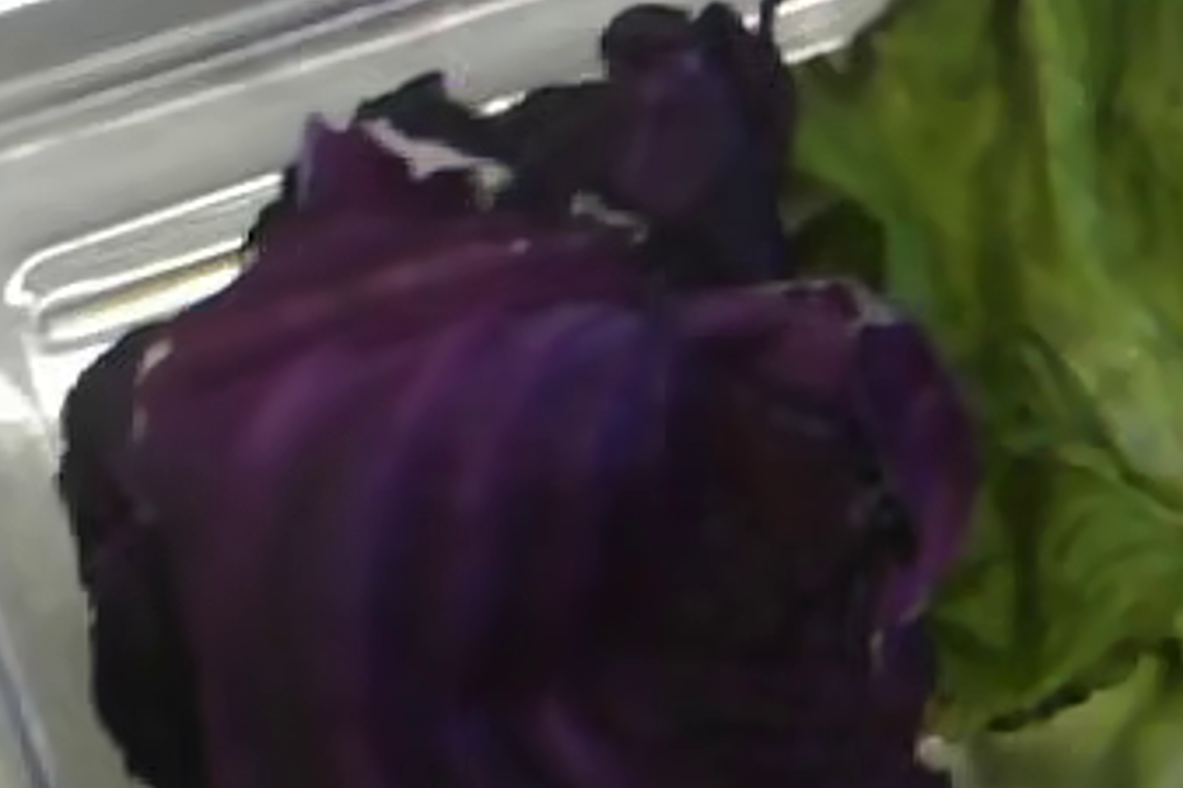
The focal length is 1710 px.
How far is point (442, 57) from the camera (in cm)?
22.0
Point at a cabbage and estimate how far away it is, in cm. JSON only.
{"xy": [519, 530], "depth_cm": 18.3}
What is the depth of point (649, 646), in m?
0.190
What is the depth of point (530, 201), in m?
0.196
